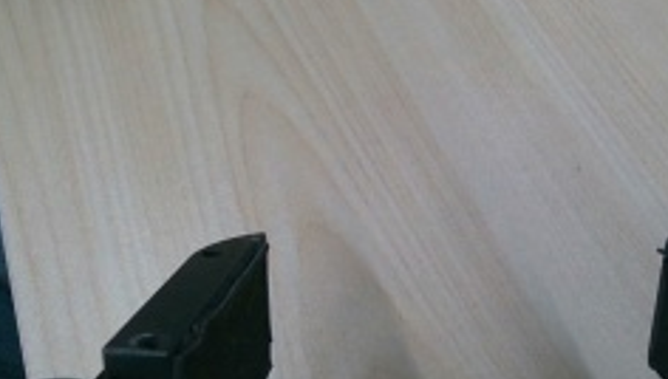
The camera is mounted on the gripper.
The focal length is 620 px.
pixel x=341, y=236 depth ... 14.4 centimetres
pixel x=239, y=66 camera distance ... 17.5 centimetres
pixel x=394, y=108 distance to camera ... 15.9 centimetres
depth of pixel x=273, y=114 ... 16.5 centimetres
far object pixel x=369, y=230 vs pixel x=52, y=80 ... Pixel x=52, y=80
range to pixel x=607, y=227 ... 13.2 centimetres
